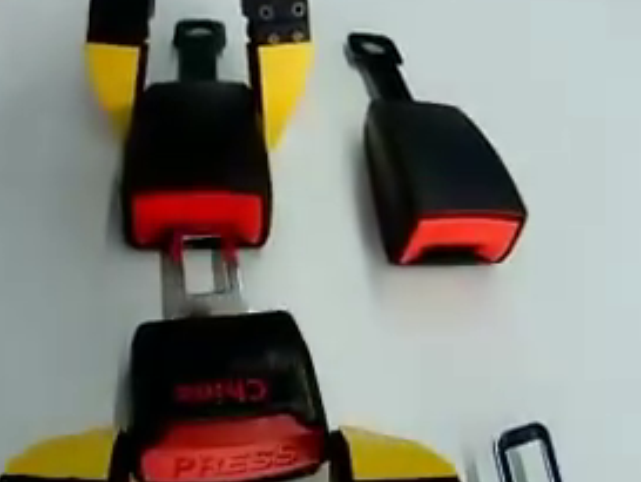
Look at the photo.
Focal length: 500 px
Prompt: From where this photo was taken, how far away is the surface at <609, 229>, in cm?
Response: Approx. 22.2 cm

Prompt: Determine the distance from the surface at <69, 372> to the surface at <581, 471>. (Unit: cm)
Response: Approx. 17.8 cm

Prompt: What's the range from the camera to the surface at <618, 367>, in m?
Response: Approx. 0.175 m

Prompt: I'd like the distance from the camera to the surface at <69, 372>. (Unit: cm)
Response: Approx. 13.5 cm

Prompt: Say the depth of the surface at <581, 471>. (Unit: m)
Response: Approx. 0.146 m

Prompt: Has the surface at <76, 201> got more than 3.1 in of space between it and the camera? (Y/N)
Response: Y

